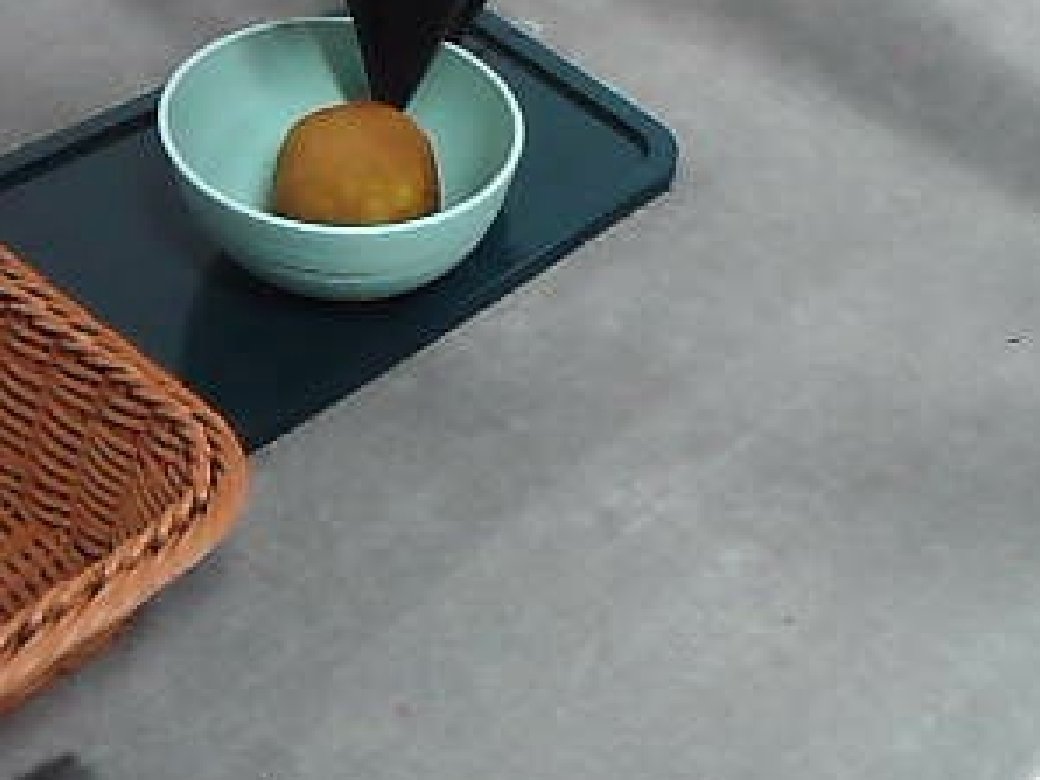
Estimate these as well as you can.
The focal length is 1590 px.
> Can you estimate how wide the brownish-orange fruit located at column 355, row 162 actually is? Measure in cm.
5.3 centimeters
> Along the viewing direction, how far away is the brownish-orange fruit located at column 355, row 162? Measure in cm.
53.9 centimeters
